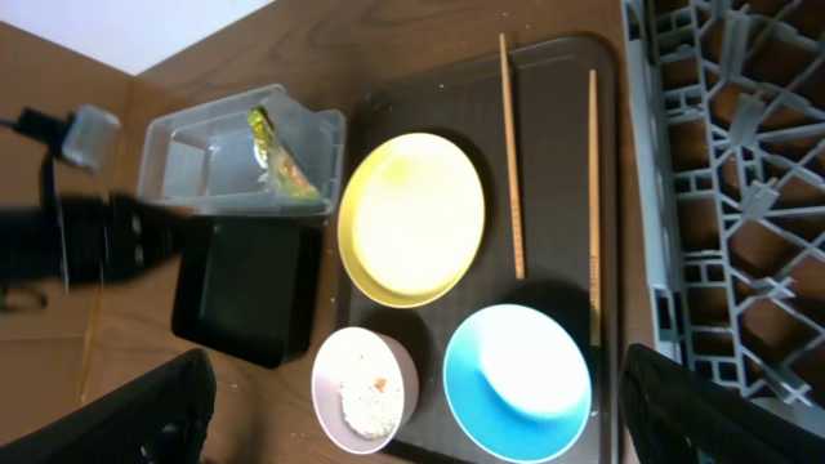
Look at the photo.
how far is the blue bowl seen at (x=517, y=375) in front of gripper along the direction its pointing
(a) 211 mm
(b) 101 mm
(c) 49 mm
(d) 440 mm
a
I need to line up with the blue bowl. How far sideways?
(a) left 95 mm
(b) right 95 mm
b
